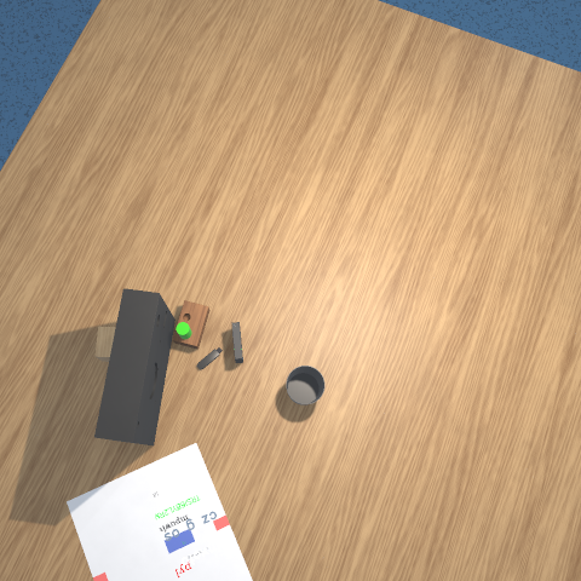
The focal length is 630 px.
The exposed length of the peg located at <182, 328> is 1.4 inches.
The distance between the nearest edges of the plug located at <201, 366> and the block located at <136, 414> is 1.8 inches.
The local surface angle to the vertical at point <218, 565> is 90 degrees.
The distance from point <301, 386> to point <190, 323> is 7.9 inches.
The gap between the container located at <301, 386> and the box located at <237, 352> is 2.9 inches.
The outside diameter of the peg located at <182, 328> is 0.8 inches.
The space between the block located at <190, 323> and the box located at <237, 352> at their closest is 1.7 inches.
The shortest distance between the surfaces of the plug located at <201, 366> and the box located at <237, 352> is 0.7 inches.
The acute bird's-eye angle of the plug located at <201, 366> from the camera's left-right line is 41 degrees.
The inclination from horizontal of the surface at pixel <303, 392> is 0 degrees.
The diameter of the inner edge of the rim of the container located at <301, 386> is 2.2 inches.
